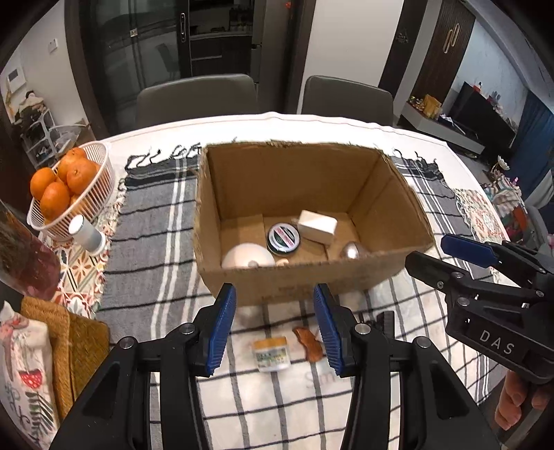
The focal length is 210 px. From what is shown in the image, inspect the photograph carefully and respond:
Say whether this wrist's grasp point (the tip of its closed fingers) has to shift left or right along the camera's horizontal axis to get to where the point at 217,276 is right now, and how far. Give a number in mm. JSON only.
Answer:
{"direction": "left", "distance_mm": 42}

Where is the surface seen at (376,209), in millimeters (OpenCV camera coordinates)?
(147, -37, 283)

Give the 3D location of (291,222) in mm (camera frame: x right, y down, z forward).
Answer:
(26, -20, 339)

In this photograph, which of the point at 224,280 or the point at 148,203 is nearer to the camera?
the point at 224,280

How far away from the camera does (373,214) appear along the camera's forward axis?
291mm

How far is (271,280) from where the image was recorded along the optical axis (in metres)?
0.175

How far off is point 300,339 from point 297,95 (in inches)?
57.28

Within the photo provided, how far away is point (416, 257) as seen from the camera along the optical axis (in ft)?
0.398

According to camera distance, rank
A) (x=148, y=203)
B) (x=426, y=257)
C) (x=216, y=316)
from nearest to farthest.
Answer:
(x=216, y=316) → (x=426, y=257) → (x=148, y=203)

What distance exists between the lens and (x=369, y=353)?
6.0 centimetres

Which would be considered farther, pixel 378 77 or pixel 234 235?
pixel 378 77

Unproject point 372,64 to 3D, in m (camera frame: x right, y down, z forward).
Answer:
(0.676, -1.178, 0.994)

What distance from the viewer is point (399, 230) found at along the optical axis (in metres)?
0.237

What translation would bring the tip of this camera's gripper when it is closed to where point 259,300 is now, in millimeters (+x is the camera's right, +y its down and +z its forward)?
(-18, 42, 112)

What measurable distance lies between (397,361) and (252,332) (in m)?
0.225

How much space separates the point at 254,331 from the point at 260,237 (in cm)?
13.5

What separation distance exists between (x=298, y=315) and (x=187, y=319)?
152 mm

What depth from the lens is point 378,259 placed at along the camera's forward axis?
0.169 metres

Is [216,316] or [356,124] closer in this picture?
[216,316]

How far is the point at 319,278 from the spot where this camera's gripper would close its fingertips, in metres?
0.074

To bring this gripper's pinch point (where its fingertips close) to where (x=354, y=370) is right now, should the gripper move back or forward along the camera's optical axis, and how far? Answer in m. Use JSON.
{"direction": "back", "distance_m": 0.069}

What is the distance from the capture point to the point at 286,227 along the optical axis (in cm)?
31.3

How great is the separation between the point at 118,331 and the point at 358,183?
422mm

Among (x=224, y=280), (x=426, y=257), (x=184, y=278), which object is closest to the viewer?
(x=426, y=257)

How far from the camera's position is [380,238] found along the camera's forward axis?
11.04 inches

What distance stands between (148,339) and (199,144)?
1.356 feet

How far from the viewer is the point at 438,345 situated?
0.251 meters
